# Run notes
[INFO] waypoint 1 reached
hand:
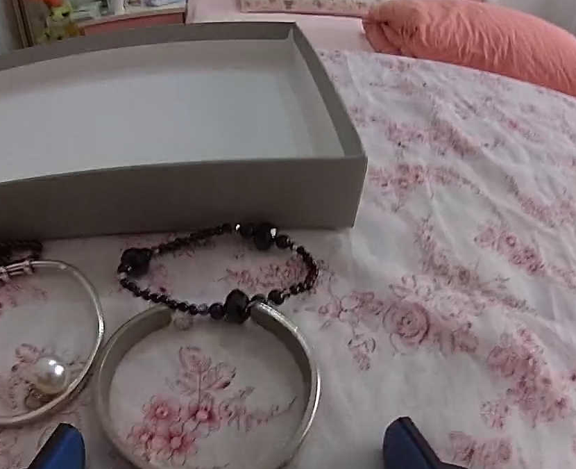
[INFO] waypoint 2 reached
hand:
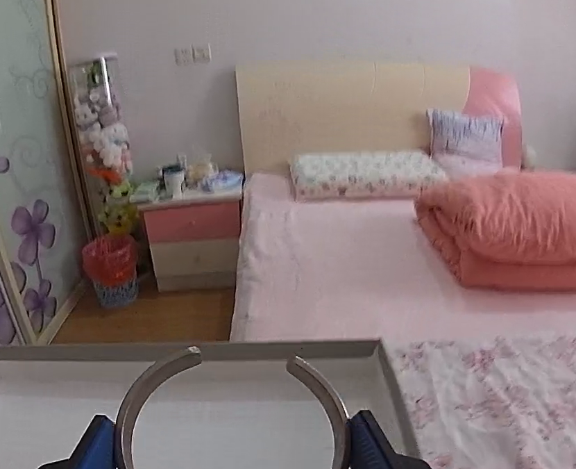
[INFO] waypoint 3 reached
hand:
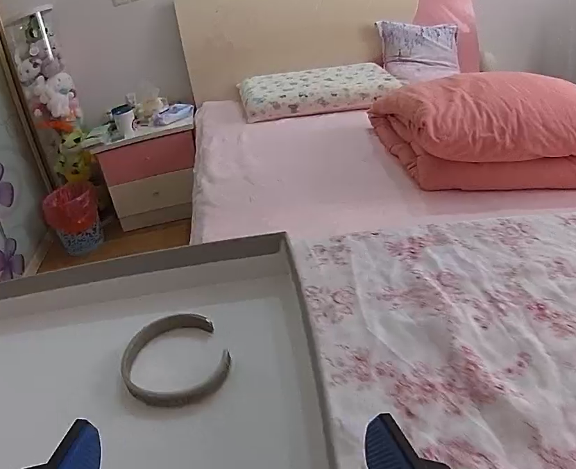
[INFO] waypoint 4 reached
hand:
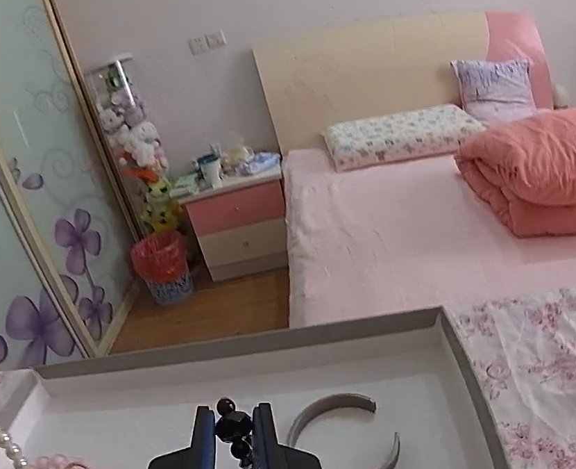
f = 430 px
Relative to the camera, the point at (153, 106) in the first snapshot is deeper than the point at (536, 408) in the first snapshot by thirteen centimetres.
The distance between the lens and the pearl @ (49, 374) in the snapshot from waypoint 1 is eleven centimetres.
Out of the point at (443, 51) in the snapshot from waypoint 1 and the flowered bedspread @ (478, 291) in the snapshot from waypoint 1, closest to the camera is the flowered bedspread @ (478, 291) in the snapshot from waypoint 1.
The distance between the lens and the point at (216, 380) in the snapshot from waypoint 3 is twenty-two centimetres.
